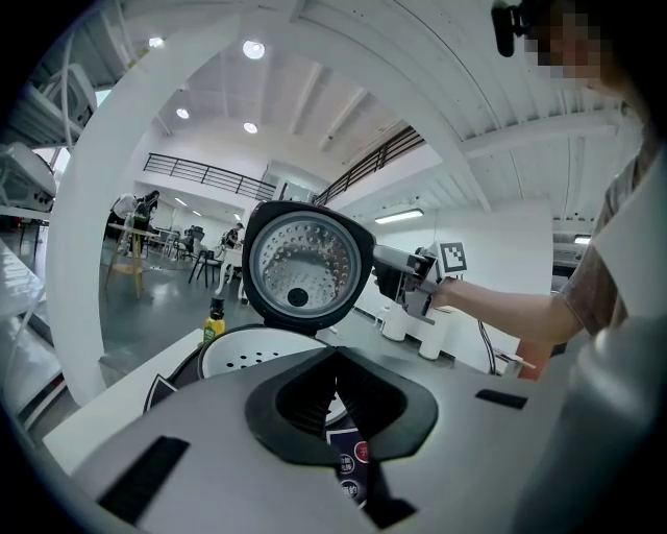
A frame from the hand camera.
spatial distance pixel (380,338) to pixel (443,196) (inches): 104.8
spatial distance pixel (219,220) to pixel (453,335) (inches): 348.1
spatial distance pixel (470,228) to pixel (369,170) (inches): 93.4
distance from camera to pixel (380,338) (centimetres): 246.4
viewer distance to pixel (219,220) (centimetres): 613.0
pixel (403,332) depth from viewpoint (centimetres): 245.8
